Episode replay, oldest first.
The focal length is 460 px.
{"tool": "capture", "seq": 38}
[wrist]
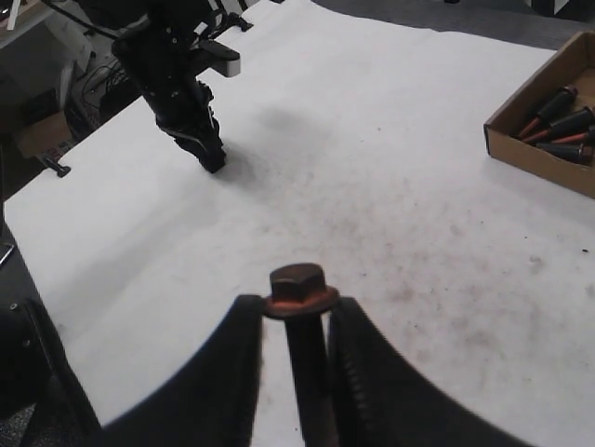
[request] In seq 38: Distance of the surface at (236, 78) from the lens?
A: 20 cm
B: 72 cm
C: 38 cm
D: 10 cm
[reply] B
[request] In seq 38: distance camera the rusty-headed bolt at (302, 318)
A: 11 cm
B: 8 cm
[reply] A
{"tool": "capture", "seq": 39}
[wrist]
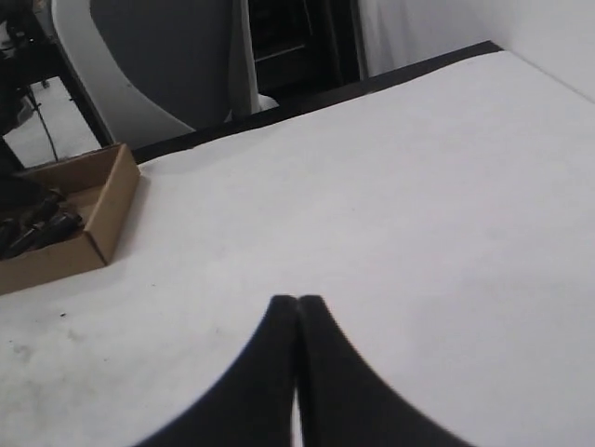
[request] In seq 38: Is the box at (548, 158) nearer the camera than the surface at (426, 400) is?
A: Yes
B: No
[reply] B
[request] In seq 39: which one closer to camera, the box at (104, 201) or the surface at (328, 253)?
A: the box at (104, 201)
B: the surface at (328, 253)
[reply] B
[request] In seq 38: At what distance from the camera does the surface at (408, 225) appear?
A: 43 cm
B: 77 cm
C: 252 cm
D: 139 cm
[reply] A
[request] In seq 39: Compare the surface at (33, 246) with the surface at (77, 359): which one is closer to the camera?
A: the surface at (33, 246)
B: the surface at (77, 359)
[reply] B
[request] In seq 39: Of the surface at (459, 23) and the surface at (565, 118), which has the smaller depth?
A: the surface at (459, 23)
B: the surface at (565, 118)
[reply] B
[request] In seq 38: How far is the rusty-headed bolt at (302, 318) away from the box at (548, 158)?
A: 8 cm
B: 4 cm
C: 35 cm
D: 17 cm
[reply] C
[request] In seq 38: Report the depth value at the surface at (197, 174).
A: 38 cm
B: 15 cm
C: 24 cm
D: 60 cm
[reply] D
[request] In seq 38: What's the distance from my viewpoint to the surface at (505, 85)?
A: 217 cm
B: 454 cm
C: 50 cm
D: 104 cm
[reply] C
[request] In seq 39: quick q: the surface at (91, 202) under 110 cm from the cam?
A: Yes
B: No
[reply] A
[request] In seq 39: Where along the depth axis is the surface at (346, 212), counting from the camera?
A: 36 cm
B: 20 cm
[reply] A
